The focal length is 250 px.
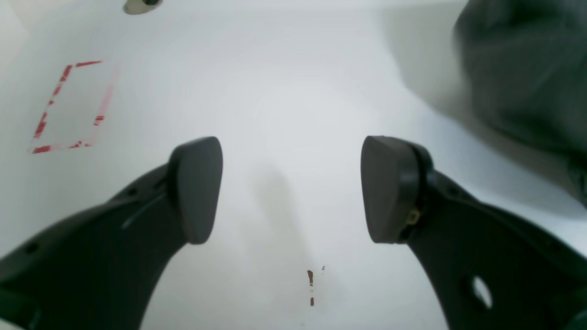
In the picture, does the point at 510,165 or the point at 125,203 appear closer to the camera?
the point at 125,203

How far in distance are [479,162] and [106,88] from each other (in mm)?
436

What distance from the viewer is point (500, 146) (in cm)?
22.0

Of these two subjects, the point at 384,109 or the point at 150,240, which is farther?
the point at 384,109

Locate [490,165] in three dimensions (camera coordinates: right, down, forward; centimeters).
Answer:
(16.5, -0.2, 21.3)

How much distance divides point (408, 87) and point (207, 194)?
249mm

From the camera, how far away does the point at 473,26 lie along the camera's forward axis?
0.215m

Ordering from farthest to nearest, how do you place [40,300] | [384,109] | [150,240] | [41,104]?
[41,104], [384,109], [150,240], [40,300]

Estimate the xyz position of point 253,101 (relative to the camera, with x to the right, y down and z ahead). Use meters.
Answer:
(-0.051, -0.076, 0.284)

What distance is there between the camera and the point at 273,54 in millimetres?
323

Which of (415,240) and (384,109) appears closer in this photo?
(415,240)

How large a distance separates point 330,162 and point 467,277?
17.0cm

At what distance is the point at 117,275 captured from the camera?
61 millimetres

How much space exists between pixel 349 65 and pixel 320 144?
11.8 cm

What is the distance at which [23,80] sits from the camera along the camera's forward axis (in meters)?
0.356

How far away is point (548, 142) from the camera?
207 mm

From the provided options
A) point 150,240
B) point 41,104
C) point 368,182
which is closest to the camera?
point 150,240

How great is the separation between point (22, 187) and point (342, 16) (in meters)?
0.430

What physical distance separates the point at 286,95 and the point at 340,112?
0.066 meters

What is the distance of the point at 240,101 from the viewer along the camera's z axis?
28.5 cm

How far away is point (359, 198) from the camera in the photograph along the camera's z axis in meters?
0.210

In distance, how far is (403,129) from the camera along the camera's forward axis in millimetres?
241

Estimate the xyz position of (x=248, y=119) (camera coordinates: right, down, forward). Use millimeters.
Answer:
(-54, -52, 270)
